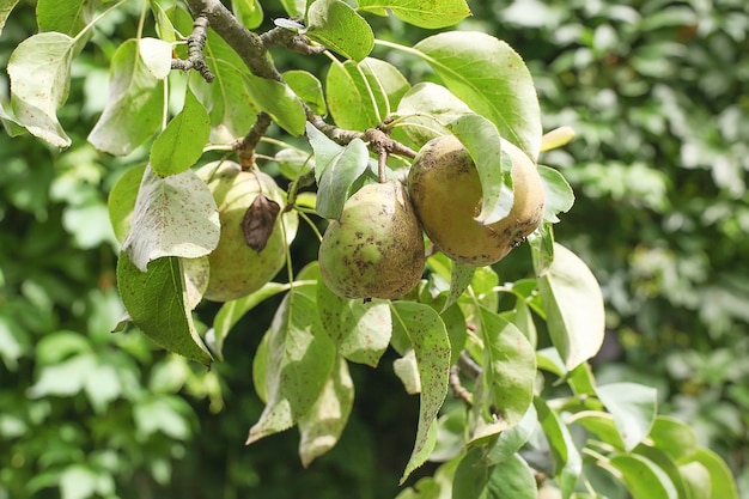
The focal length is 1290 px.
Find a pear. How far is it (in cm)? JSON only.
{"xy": [235, 224], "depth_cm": 73.1}
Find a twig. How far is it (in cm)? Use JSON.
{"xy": [196, 49], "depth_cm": 65.8}
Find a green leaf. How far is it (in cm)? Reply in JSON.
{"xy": [430, 369], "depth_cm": 67.4}
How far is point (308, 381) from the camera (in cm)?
76.4
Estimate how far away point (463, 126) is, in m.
0.628
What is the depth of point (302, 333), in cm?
77.8
